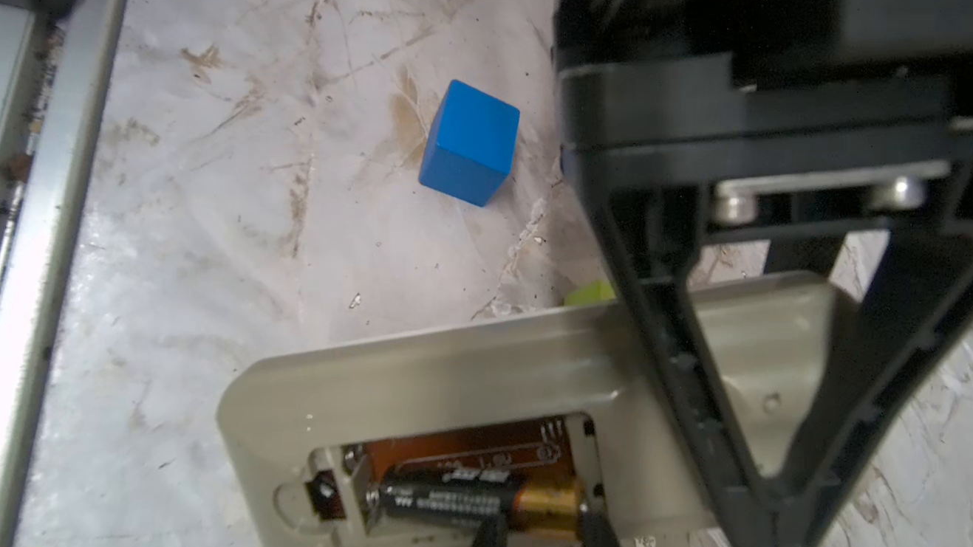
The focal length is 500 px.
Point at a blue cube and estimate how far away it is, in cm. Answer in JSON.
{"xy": [469, 149], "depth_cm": 18.6}
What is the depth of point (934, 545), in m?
0.283
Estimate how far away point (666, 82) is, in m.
0.057
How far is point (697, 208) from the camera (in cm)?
6.4
